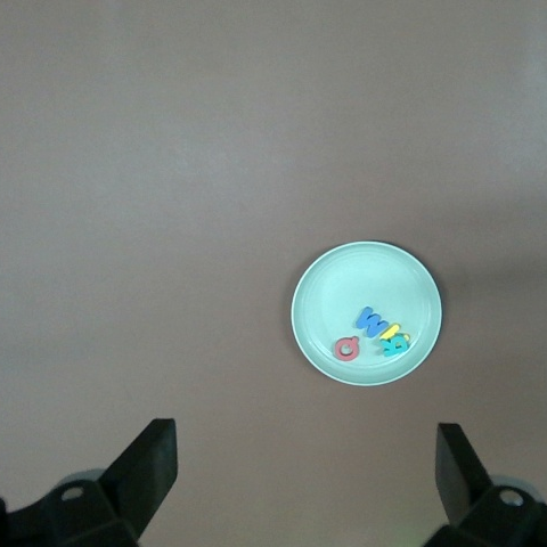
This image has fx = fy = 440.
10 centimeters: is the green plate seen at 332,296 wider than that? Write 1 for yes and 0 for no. 1
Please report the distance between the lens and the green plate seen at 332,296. Estimated at 60.6 centimeters.
